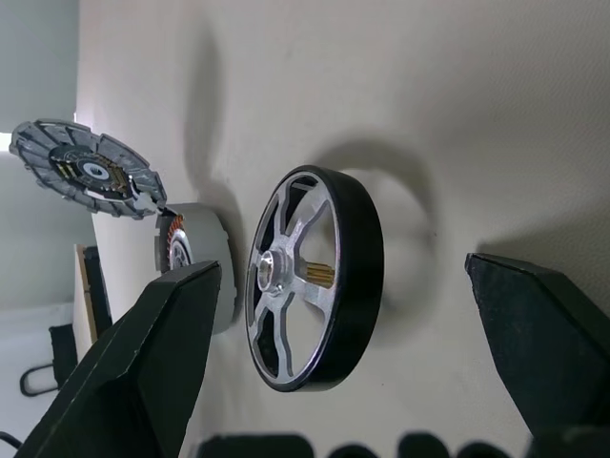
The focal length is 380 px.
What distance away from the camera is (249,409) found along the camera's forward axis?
8.94 inches

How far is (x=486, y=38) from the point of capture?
0.093m

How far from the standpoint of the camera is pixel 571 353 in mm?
65

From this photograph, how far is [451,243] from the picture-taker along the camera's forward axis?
106 millimetres

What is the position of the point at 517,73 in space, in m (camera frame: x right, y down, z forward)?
(0.052, -0.037, 0.088)

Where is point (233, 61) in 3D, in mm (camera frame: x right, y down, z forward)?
(-36, -91, 204)

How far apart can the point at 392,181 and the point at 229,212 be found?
0.129 meters

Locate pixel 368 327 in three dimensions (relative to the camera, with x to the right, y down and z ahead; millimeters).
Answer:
(18, 26, 97)

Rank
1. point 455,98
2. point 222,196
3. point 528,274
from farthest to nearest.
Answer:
point 222,196
point 455,98
point 528,274

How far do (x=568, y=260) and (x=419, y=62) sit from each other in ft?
0.217

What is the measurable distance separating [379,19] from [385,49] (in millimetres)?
10

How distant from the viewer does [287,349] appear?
12.8 centimetres

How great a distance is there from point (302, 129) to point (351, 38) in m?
0.041

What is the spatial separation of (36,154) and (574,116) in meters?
0.263

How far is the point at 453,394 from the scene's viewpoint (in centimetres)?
10.7

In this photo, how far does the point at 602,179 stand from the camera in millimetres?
78

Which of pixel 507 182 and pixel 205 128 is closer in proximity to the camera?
pixel 507 182

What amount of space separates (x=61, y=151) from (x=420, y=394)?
0.761 ft

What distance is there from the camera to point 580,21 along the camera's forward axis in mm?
79

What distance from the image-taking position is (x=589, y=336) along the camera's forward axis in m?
0.063

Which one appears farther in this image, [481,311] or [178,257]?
[178,257]

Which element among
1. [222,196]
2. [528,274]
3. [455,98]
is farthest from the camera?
[222,196]

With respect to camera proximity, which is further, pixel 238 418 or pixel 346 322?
pixel 238 418
